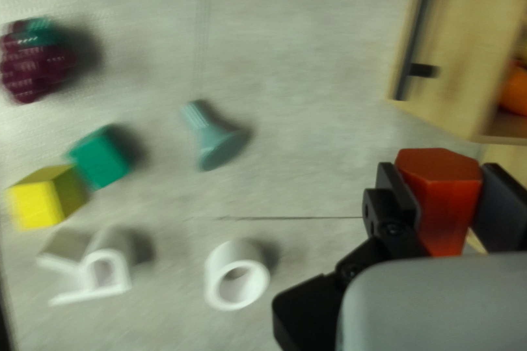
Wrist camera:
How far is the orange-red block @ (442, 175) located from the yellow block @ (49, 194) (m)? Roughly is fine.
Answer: approximately 0.30 meters
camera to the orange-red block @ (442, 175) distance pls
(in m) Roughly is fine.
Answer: approximately 0.15 meters
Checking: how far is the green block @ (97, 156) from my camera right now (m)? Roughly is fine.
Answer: approximately 0.29 meters
